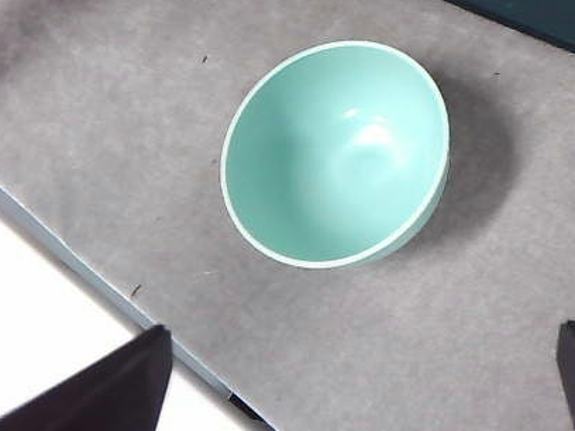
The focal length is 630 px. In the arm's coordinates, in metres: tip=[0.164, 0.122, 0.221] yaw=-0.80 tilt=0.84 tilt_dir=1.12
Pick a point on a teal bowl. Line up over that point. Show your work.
Teal bowl: at (336, 152)
Where the gripper would land: (518, 415)
Offset right in the image ≈ -0.088 m
Offset up in the image ≈ 0.144 m
Image right, in the arm's axes = (cos(yaw), sin(yaw)) = (cos(-0.80), sin(-0.80)) = (0.697, -0.717)
Image up, in the arm's axes = (-sin(yaw), cos(yaw)) = (0.717, 0.697)
Move = offset right · image right + offset up · image up = -0.088 · (0.697, -0.717) + 0.144 · (0.717, 0.697) = (0.042, 0.163) m
Target = tip + move = (0.164, 0.122) + (0.042, 0.163) = (0.206, 0.285) m
Length of the move = √(0.042² + 0.163²) = 0.168 m
Already lined up (within 0.02 m)? 0.168 ≥ 0.02, so no
